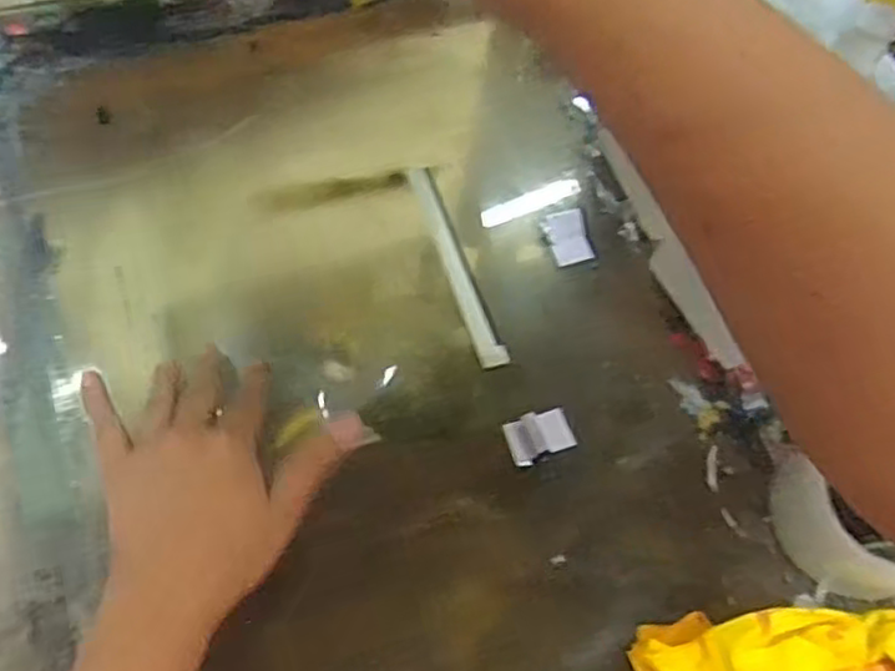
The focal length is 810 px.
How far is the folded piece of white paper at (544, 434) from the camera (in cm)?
51.3
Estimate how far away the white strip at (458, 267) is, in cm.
56.9
